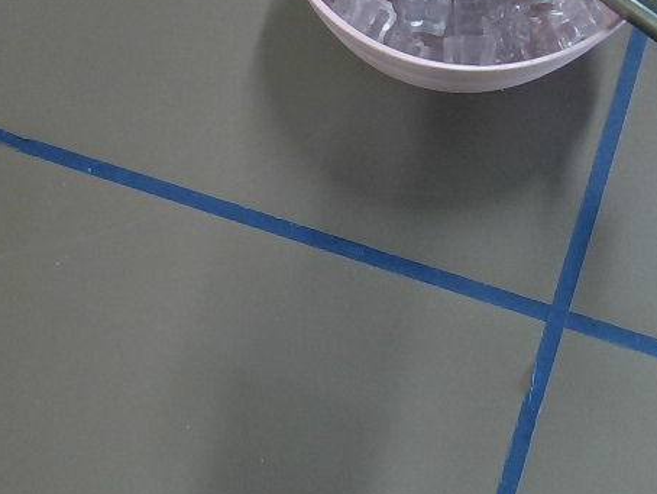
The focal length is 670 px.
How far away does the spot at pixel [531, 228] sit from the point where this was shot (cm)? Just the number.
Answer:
37.8
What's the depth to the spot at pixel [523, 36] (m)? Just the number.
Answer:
0.340
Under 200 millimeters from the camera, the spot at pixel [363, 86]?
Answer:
no
